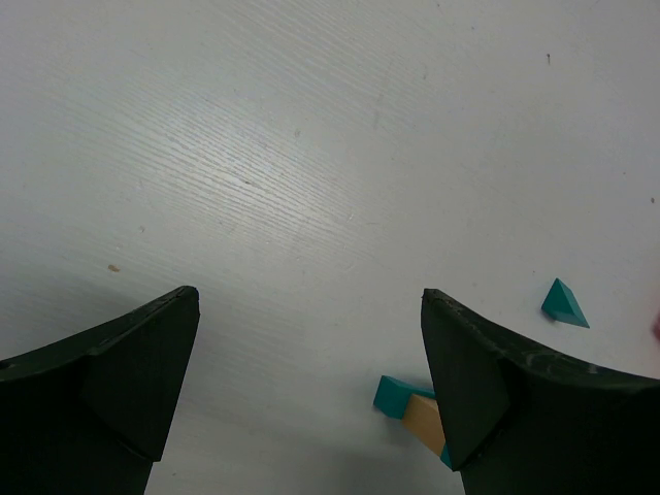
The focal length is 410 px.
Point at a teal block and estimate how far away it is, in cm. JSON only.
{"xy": [393, 394], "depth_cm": 30.8}
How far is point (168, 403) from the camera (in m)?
0.123
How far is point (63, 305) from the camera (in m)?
0.243
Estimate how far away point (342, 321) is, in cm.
31.1
